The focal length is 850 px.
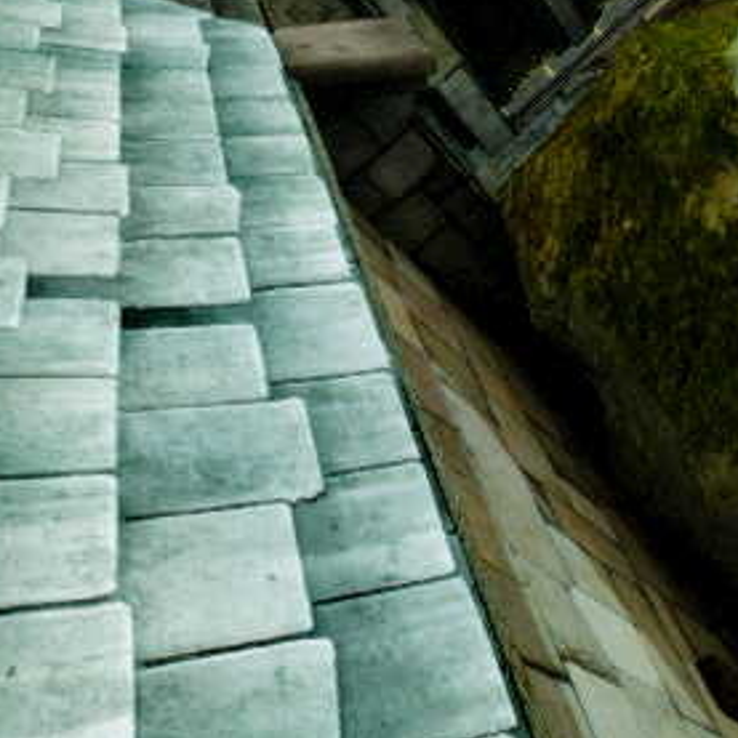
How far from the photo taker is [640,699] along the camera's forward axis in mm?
3641

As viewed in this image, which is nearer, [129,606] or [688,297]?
[129,606]

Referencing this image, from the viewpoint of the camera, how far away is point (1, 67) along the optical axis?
14.3 ft

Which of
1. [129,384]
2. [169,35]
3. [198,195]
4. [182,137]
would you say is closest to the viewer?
[129,384]

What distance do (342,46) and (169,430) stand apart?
3.67 metres

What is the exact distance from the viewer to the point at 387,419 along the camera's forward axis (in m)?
2.55

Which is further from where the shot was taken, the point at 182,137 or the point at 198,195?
the point at 182,137

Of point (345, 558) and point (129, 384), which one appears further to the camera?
point (129, 384)

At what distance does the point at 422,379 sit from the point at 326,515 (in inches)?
87.5

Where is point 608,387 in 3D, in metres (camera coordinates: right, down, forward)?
(1.54, 0.12, 5.28)

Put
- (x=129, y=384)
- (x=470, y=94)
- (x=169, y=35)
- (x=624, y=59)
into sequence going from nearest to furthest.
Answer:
(x=129, y=384), (x=624, y=59), (x=169, y=35), (x=470, y=94)

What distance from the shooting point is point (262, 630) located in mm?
1951

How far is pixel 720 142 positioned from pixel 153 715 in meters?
3.75

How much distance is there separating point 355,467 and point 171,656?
2.36ft

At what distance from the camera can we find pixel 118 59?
475cm

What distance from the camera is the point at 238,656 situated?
6.22 ft

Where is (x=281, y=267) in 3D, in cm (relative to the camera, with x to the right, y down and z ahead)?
(-29, -35, 324)

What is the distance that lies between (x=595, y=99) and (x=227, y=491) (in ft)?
12.0

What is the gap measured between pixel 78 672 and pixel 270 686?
15.2 inches

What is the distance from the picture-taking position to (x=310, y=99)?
5434 mm

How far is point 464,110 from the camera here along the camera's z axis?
20542mm

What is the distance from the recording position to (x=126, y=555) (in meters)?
2.13

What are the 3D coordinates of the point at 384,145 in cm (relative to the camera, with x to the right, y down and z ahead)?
(14, -141, 570)
